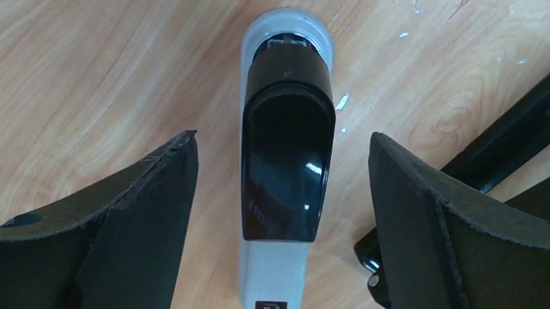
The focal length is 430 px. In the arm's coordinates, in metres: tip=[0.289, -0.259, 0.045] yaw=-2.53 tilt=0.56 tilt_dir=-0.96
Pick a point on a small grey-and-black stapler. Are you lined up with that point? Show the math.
Small grey-and-black stapler: at (286, 108)
Where the gripper would land: (281, 141)
Offset right in the picture ≈ 0.001 m
Offset up in the picture ≈ 0.021 m
Picture right, in the arm's axes = (cos(yaw), sin(yaw)) = (cos(-2.53), sin(-2.53)) = (-0.819, -0.574)
Picture up, in the arm's axes = (-sin(yaw), cos(yaw)) = (0.574, -0.819)
Move = offset right × picture right + offset up × picture up = 0.001 × (-0.819, -0.574) + 0.021 × (0.574, -0.819) = (0.011, -0.018) m
Target = tip + move = (0.289, -0.259) + (0.011, -0.018) = (0.300, -0.277) m
Distance to move = √(0.011² + (-0.018)²) = 0.021 m
Lined up (within 0.02 m)? 0.021 ≥ 0.02, so no
